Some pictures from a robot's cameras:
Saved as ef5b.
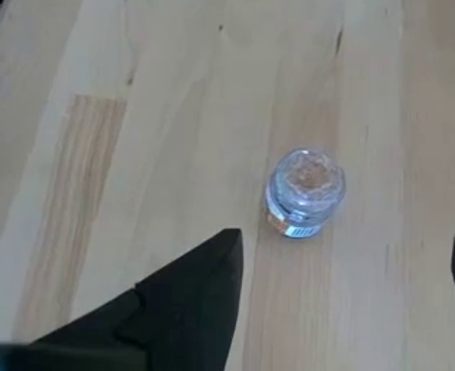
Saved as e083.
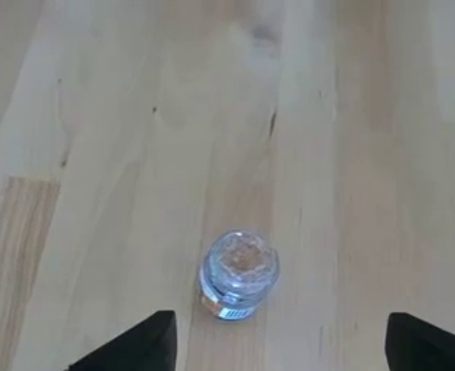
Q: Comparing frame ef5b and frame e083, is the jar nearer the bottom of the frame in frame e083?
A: Yes
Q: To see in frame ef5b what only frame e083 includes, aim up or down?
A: Up
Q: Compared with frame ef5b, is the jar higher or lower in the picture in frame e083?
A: Lower
